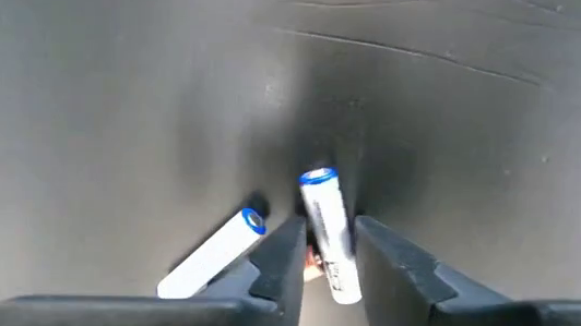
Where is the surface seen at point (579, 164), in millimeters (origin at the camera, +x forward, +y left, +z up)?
(104, -87, 0)

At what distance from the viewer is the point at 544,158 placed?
104mm

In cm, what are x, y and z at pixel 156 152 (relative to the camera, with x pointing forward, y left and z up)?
(11.6, 4.3, 0.3)

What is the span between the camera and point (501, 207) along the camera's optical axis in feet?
0.36

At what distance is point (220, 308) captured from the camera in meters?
0.04

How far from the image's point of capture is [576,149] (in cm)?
10.3

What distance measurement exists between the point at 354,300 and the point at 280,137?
2.26 inches

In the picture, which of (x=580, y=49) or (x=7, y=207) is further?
(x=7, y=207)

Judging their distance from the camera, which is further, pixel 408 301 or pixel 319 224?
pixel 319 224

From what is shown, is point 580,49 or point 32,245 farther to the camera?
point 32,245

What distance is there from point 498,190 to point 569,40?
0.05 m

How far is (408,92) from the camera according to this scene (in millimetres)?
103

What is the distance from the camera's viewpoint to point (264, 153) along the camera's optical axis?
0.369ft

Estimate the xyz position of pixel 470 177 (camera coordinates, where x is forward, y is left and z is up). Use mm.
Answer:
(108, -56, -4)

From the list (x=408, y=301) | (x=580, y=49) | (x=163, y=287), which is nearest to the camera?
(x=408, y=301)

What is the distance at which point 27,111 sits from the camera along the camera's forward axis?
116mm

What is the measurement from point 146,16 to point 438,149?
0.311 ft

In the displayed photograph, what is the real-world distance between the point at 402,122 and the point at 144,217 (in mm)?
92

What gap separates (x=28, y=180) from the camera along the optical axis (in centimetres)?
12.3

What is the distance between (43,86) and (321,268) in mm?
105

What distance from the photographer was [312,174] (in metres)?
0.11

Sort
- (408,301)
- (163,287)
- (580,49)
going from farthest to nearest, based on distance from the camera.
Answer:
(163,287) → (580,49) → (408,301)
